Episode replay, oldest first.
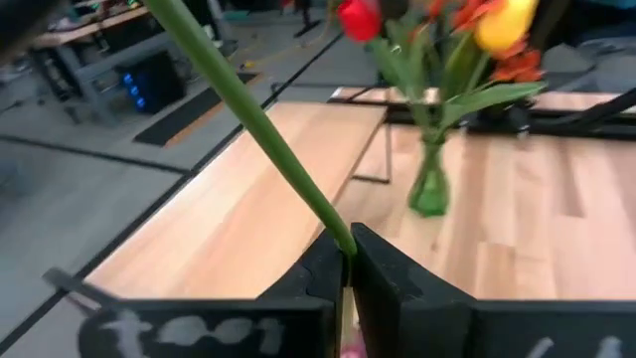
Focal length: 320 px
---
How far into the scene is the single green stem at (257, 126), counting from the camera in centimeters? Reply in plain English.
The z-distance from the camera to the single green stem at (257, 126) is 7 centimeters.
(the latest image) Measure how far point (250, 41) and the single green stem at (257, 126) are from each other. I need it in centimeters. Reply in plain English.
Between point (250, 41) and the single green stem at (257, 126), the distance is 486 centimeters.
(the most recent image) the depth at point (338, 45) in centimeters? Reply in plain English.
From the look of it, point (338, 45) is 381 centimeters from the camera.
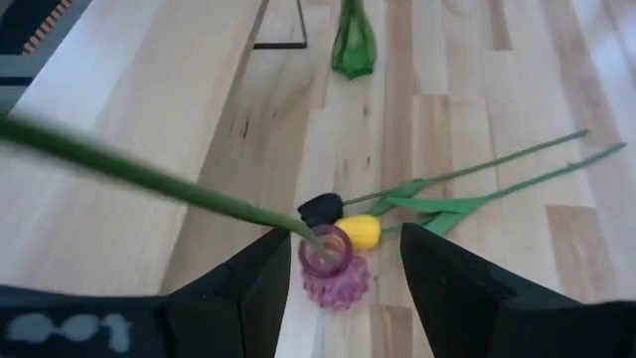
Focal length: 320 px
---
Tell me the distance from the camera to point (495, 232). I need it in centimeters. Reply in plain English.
The z-distance from the camera to point (495, 232) is 32 centimeters.
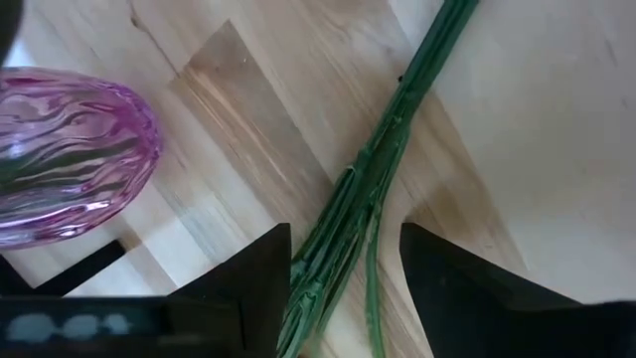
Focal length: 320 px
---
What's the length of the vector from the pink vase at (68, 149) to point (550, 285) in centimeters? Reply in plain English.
In the real scene, the pink vase at (68, 149) and point (550, 285) are separated by 15 centimeters, point to point.
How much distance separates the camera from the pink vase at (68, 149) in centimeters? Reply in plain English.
The pink vase at (68, 149) sits 10 centimeters from the camera.
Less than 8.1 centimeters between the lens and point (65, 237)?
No
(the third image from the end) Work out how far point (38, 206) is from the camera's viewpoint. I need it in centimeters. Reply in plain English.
The z-distance from the camera to point (38, 206) is 221 centimeters.
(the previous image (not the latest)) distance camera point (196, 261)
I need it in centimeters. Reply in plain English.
Measured from the camera, point (196, 261) is 34 centimeters away.
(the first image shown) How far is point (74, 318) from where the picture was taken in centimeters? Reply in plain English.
In camera coordinates, point (74, 318) has a depth of 145 centimeters.
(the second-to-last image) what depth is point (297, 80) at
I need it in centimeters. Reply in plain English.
The estimated depth of point (297, 80) from the camera is 45 centimeters.
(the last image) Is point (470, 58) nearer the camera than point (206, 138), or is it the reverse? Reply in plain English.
Comparing how far point (470, 58) and point (206, 138) are from the camera, the nearer is point (470, 58).
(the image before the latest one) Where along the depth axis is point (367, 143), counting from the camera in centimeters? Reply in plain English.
Along the camera's viewing axis, point (367, 143) is 39 centimeters out.
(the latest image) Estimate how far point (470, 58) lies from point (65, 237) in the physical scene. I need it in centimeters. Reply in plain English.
Between point (65, 237) and point (470, 58), the distance is 13 centimeters.
